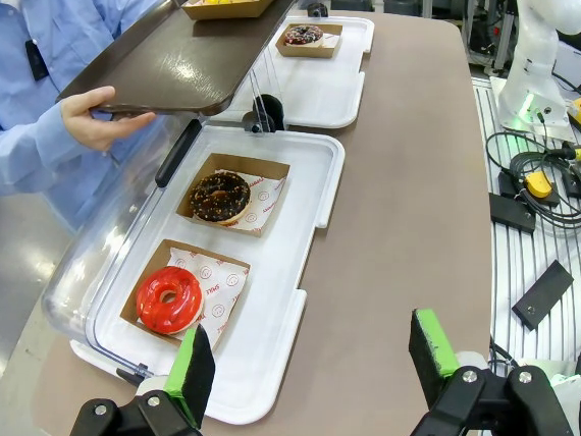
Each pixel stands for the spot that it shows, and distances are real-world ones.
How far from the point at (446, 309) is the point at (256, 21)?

My estimate is 49.8 cm.

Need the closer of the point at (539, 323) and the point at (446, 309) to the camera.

That's the point at (446, 309).

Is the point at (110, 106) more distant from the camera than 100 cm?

no

